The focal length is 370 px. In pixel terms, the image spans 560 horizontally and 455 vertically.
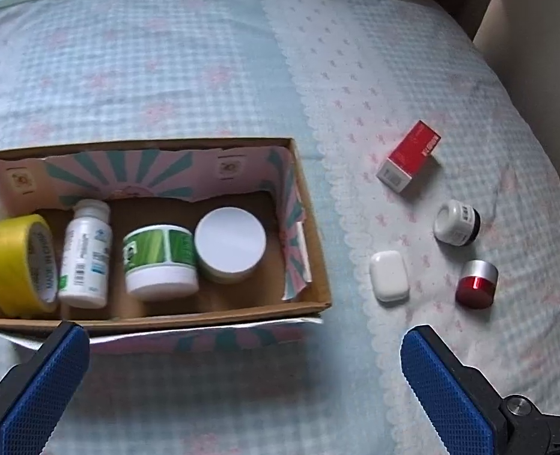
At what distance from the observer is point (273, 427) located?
328 millimetres

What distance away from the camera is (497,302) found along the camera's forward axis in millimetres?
435

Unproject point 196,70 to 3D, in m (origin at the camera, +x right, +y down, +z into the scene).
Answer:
(-0.118, -0.229, 0.495)

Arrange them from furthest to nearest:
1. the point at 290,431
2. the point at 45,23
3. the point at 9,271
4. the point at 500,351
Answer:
the point at 45,23, the point at 500,351, the point at 290,431, the point at 9,271

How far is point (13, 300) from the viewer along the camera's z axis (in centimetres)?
26.1

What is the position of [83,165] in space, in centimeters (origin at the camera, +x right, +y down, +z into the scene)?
(-19.4, -6.1, 32.6)

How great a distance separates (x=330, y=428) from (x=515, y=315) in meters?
0.301

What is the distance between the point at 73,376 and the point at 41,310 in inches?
9.72

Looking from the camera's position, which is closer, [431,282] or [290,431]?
[290,431]

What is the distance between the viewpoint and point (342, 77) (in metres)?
0.545

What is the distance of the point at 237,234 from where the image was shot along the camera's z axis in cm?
36.0

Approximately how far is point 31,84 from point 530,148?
87.6 cm

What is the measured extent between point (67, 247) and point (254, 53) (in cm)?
39.9

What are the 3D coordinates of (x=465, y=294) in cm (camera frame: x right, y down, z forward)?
(22.9, 8.2, 40.9)

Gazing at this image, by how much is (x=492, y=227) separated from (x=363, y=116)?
0.254 metres

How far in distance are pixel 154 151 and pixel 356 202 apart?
0.254 metres

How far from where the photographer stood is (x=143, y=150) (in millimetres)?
325

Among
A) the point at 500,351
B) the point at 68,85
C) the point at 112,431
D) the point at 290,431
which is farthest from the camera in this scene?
the point at 68,85

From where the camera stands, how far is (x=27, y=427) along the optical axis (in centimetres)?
6.3

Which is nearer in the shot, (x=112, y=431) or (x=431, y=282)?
(x=112, y=431)

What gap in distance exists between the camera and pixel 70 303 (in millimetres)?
308

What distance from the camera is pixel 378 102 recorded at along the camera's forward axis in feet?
1.765

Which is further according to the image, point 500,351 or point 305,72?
point 305,72
